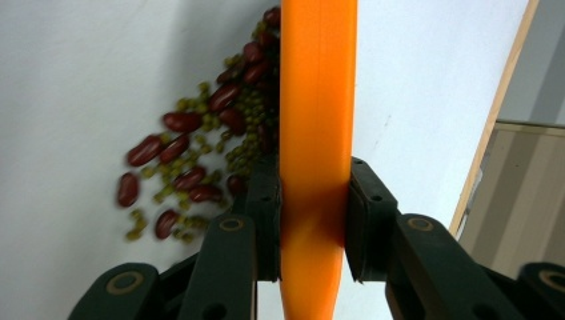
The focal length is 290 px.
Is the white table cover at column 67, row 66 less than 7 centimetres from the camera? no
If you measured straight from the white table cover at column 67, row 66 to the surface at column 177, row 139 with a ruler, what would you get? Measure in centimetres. ~4.3 centimetres
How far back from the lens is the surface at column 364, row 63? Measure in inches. ~6.9 inches
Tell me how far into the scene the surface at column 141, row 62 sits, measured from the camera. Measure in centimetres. ~10.5 centimetres
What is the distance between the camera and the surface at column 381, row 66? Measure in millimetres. ~185 millimetres
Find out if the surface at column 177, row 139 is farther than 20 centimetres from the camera no
